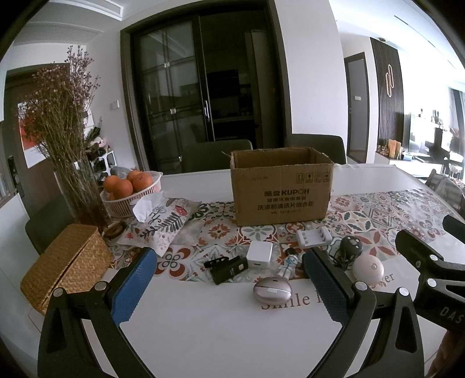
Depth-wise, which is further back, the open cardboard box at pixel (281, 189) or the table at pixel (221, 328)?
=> open cardboard box
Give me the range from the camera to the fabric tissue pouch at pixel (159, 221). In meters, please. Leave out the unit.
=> 0.384
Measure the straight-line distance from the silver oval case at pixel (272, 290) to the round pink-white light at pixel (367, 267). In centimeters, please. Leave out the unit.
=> 17.7
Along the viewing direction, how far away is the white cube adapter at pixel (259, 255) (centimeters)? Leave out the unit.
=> 31.5
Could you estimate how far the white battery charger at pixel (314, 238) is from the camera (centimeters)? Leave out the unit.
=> 35.0
